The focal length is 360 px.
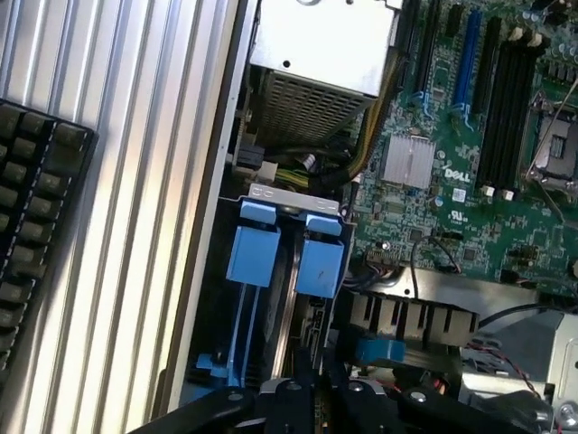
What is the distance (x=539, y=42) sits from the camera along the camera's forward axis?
321 millimetres

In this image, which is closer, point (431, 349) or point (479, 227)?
point (431, 349)

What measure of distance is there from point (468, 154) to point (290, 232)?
23.1 centimetres

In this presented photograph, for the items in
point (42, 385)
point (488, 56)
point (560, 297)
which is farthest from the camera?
point (560, 297)

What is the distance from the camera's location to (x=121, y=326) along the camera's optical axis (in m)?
0.308

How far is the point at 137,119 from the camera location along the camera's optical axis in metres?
0.305

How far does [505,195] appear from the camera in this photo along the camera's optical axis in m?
0.319

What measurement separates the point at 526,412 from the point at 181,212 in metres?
0.281

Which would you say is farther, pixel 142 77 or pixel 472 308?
pixel 472 308

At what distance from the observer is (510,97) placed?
334mm

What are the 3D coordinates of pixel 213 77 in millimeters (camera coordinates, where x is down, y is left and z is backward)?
(-127, 66, -314)

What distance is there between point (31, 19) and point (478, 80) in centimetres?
39.2

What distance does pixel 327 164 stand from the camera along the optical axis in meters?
0.296

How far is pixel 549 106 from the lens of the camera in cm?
33.7

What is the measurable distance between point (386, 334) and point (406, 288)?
0.342 feet

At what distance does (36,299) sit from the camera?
280mm

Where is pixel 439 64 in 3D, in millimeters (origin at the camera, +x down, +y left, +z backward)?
(-143, -138, -323)

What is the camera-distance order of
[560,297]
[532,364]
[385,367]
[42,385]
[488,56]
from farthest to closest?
[560,297], [488,56], [42,385], [532,364], [385,367]

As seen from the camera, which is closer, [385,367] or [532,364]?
[385,367]

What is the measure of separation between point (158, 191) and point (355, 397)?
258 mm

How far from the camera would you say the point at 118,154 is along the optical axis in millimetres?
303

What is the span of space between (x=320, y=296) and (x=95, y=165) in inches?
9.29

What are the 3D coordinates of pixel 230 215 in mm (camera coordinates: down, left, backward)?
(-3, 28, -170)
